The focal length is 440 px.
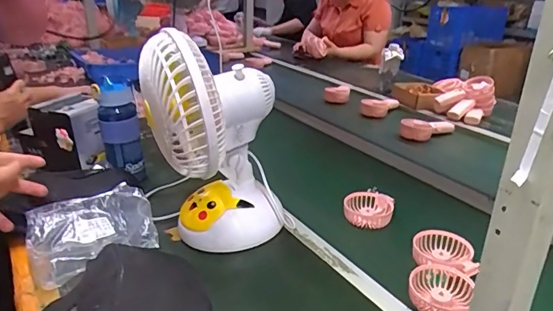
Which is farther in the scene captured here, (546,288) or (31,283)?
(546,288)

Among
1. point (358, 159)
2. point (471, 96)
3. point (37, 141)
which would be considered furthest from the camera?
point (471, 96)

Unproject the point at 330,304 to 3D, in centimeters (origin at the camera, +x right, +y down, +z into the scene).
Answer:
(7.0, 19.4, 57.5)

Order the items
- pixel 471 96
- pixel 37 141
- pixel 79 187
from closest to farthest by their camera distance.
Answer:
pixel 79 187 < pixel 37 141 < pixel 471 96

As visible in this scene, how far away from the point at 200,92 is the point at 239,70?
129 mm

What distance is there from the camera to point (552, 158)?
1.207 ft

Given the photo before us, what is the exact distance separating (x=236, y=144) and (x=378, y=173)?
52.2 cm

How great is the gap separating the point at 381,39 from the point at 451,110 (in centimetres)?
97.3

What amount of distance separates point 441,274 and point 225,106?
1.315 feet

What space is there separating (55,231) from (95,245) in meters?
0.069

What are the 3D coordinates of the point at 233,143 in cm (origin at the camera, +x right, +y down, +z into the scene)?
(-6.5, -1.8, 67.4)

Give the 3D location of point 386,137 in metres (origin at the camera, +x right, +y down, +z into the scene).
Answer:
(0.362, -0.060, 1.458)

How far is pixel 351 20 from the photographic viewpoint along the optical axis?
217.1 centimetres

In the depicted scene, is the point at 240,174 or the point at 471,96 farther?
the point at 471,96

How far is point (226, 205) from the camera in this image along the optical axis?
2.273ft

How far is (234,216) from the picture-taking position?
0.693 meters

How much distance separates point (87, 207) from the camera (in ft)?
2.339

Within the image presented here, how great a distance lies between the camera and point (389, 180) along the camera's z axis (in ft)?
3.563

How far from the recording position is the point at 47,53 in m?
2.050

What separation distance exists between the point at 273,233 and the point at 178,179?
23.6 centimetres

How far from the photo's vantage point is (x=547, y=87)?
1.175ft

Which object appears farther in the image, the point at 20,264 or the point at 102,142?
the point at 102,142

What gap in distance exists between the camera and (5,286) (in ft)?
2.786
